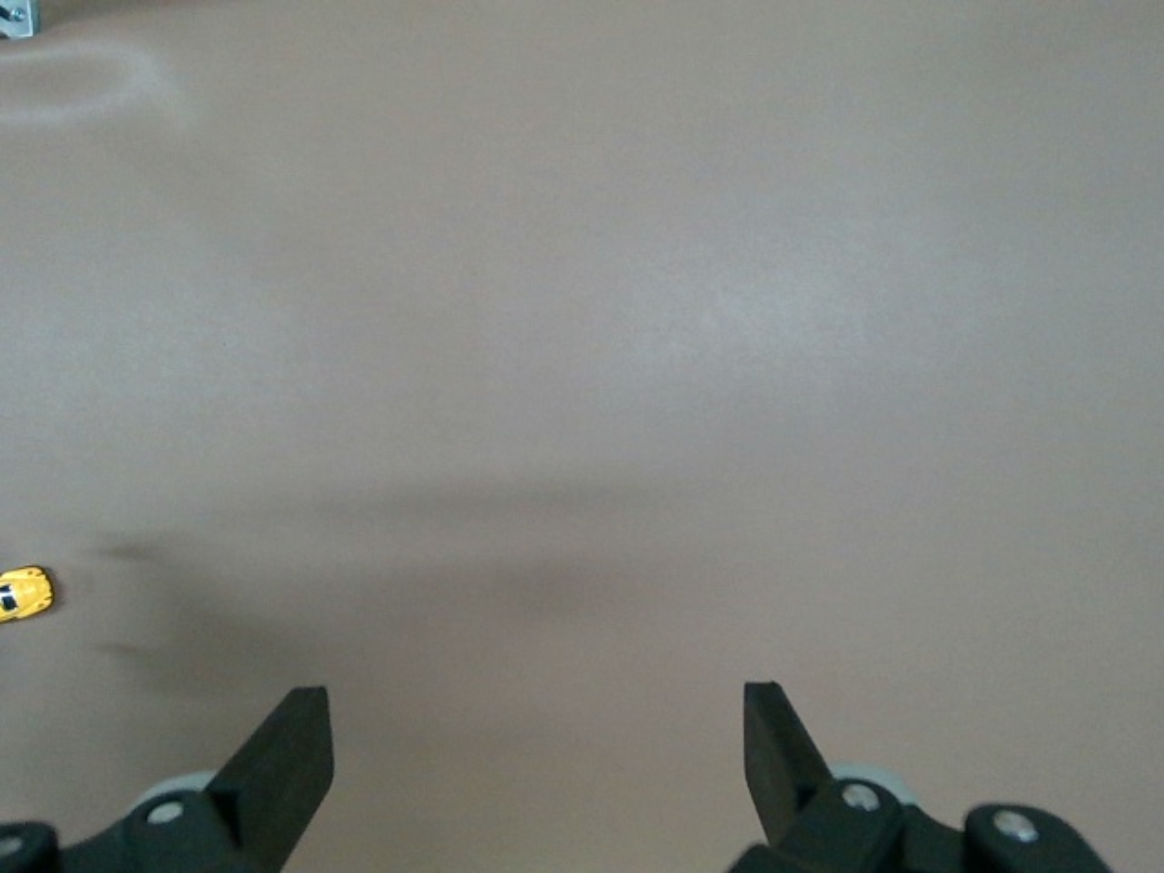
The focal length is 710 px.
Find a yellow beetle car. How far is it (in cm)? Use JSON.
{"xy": [26, 586], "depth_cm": 64.6}
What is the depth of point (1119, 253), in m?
0.573
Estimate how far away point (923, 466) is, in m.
0.604
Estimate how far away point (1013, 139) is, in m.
0.573
